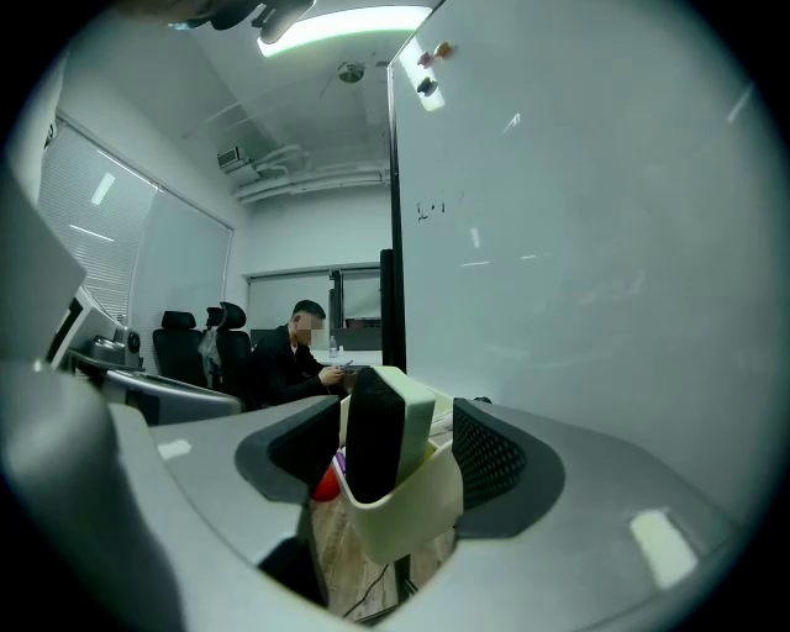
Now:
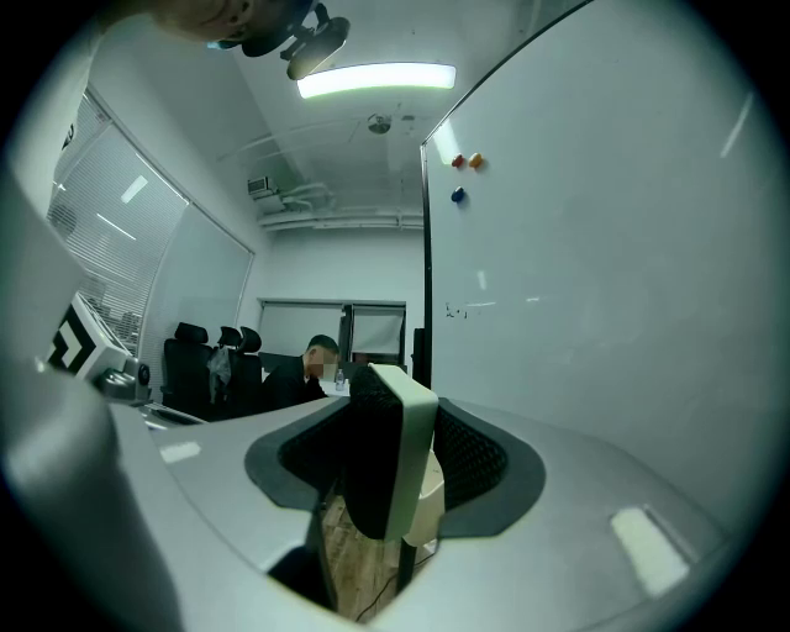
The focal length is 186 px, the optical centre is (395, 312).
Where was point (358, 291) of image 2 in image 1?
[345, 255]
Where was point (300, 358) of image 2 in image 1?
[285, 327]
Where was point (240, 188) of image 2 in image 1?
[210, 163]
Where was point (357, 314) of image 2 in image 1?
[346, 278]
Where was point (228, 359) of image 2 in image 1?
[216, 339]
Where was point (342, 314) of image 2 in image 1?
[331, 281]
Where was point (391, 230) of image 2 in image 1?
[375, 186]
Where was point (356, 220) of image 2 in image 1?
[335, 179]
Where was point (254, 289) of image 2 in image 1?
[237, 266]
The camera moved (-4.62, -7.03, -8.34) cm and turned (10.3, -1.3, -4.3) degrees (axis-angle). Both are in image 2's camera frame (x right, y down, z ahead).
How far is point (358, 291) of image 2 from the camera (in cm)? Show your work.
Same point in image 1: (345, 255)
Lens distortion: small
Corrected for the turn = (345, 255) rotated by (-10.3, 1.3, 4.3) degrees = (354, 287)
Shift in x = 354 - 358 = -4 px, too small to triangulate
Depth by eye ≈ 238.1 cm
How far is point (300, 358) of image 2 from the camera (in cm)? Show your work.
Same point in image 1: (285, 327)
Lens distortion: too large to triangulate
Depth by eye ≈ 112.1 cm
